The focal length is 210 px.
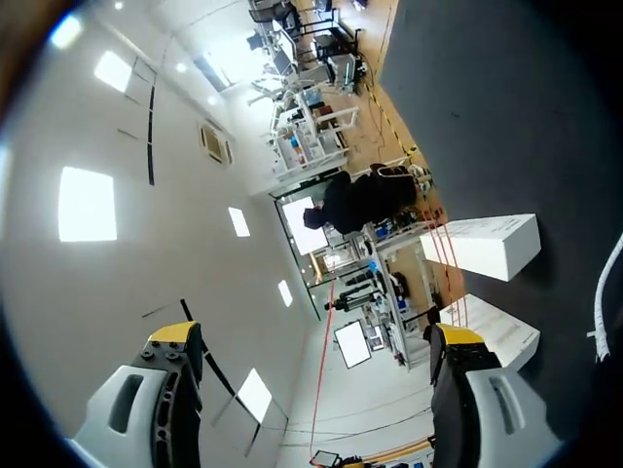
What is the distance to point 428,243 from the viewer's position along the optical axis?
0.421 meters

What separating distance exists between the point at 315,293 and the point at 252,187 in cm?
368.5

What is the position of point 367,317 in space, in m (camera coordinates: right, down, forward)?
(1.339, 2.066, 5.007)

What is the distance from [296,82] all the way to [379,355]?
464.0 centimetres

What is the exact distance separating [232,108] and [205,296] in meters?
5.177

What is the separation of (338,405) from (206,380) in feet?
6.694

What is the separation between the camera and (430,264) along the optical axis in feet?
7.681

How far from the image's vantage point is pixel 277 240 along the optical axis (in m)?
6.017

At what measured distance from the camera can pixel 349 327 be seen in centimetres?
237.2

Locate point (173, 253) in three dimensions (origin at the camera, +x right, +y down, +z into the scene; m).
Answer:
(-1.497, 0.151, 1.774)

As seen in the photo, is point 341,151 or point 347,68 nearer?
point 347,68

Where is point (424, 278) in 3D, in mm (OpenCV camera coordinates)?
(1342, 491, 2258)

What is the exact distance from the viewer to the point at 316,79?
201.2 centimetres

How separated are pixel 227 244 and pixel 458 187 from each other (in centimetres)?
318.1

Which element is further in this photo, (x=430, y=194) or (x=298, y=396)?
(x=298, y=396)

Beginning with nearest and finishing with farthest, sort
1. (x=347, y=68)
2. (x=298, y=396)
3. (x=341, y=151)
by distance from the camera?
(x=347, y=68)
(x=298, y=396)
(x=341, y=151)

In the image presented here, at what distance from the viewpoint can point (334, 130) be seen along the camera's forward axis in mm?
3064

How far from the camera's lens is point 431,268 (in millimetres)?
2339

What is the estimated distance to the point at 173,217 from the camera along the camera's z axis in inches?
75.85

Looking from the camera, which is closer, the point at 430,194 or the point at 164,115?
the point at 430,194

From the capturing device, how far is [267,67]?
151.14 inches

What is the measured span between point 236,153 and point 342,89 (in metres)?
3.388

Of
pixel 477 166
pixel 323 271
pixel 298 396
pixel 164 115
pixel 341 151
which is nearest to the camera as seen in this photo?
pixel 477 166
